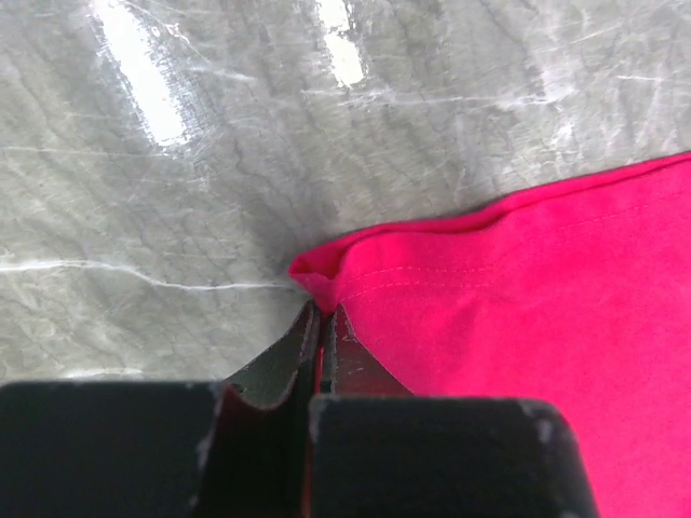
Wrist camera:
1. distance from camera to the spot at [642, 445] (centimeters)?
21.8 cm.
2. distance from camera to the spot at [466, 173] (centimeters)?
14.4 cm.
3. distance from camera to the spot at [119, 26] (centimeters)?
11.1 cm.
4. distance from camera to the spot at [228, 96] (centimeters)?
12.2 cm.
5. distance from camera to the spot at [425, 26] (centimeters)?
12.3 cm.
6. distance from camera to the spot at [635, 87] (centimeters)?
14.0 cm.
